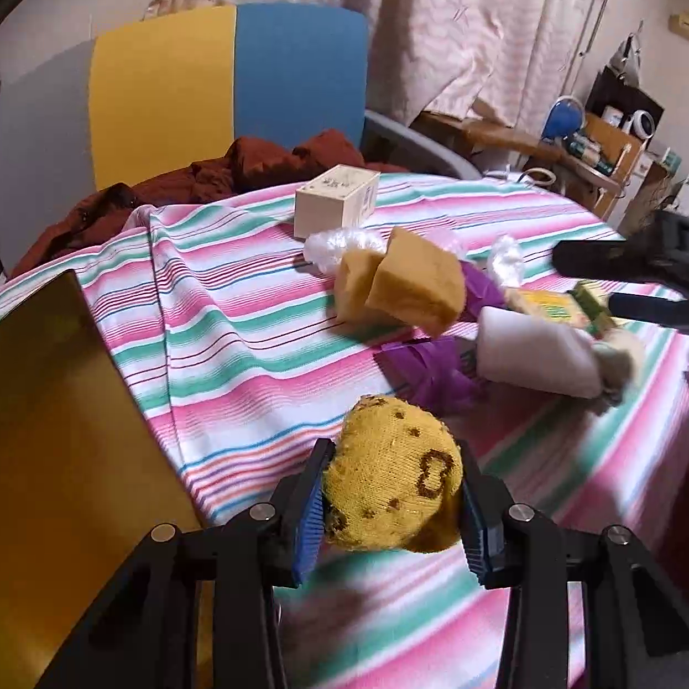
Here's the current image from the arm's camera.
To touch the yellow knitted sock ball, would the camera have to travel farther than the sponge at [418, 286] is from it?
Answer:
No
Pulled directly away from the camera, would the sponge lead the way ahead of the yellow knitted sock ball?
Answer:
Yes
